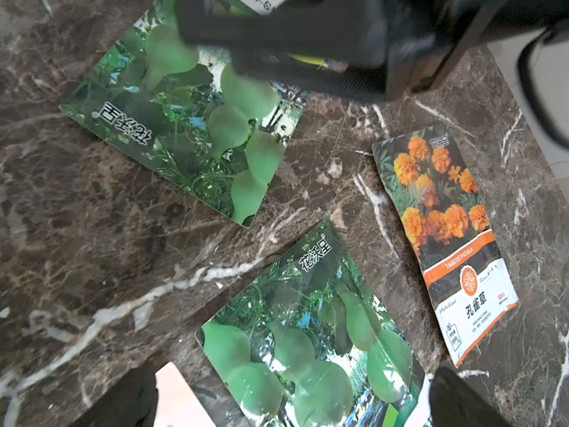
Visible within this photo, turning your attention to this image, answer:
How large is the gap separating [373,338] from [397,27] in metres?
0.17

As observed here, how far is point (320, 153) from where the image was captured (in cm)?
23.3

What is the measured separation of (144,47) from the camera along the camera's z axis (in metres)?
0.19

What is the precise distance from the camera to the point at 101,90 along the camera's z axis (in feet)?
0.57

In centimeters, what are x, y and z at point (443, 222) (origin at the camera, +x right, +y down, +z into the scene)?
(14.0, 0.7, 27.5)

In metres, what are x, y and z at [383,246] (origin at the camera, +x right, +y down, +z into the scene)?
(0.077, 0.023, 0.242)

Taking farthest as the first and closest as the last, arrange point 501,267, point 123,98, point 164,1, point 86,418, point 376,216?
point 501,267, point 376,216, point 164,1, point 123,98, point 86,418

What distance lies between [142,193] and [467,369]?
0.27m

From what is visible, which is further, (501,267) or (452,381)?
(501,267)

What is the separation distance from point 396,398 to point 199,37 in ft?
0.74

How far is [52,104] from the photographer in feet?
0.53

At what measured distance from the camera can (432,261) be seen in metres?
0.26

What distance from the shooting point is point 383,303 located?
231mm

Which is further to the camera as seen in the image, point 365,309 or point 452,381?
point 365,309

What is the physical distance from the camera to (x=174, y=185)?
18.2 cm

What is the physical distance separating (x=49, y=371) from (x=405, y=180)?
0.828ft

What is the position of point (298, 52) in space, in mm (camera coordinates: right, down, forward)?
(4, -48, 98)

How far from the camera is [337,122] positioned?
0.808ft

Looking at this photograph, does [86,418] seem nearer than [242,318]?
Yes

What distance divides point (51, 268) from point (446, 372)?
16.7cm

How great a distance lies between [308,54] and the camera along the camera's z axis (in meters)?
0.10

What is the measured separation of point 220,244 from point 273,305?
0.153ft

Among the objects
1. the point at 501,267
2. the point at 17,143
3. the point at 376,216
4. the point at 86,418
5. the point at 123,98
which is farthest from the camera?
the point at 501,267
